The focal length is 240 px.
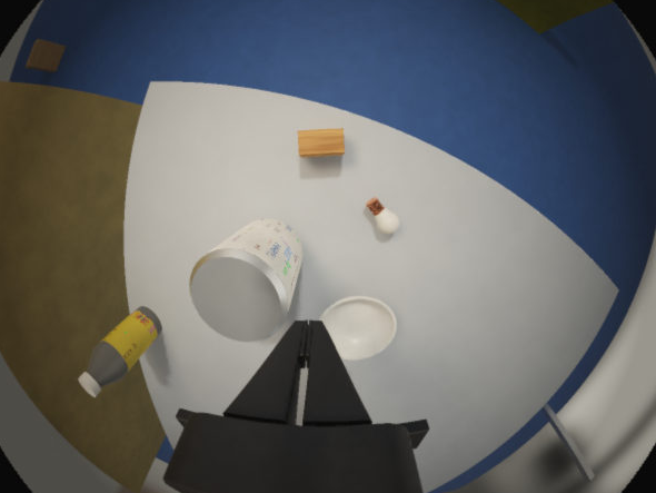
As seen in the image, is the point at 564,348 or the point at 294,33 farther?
the point at 294,33

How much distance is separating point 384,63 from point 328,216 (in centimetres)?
87.4

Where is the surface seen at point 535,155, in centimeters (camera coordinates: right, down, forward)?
(104.6, -46.8, 80.8)

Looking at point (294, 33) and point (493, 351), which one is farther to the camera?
point (294, 33)

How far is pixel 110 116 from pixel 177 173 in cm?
42.1

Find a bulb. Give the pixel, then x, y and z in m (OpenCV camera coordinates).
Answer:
[384,217], at (0.054, -0.028, 0.221)

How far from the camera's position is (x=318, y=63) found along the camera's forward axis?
730 millimetres

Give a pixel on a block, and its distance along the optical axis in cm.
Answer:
(320,143), 19.1 cm

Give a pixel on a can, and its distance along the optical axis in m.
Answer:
(248, 280), 0.141 m

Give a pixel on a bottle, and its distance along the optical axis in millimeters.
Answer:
(120, 349), 194 millimeters

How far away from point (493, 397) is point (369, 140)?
21.86 inches

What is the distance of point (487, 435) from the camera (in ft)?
1.387

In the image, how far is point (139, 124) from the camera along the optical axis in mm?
201

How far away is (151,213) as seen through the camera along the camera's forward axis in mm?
236

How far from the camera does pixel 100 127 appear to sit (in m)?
0.311

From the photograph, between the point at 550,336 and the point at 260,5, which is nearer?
the point at 550,336

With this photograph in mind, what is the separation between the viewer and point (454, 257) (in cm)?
25.4

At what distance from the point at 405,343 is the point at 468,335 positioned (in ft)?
0.342

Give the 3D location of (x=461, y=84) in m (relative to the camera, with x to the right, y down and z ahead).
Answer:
(0.574, -0.700, 0.735)

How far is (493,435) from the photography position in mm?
429

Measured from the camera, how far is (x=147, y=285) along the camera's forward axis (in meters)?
0.266

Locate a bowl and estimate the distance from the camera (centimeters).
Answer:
[359,326], 27.6 centimeters
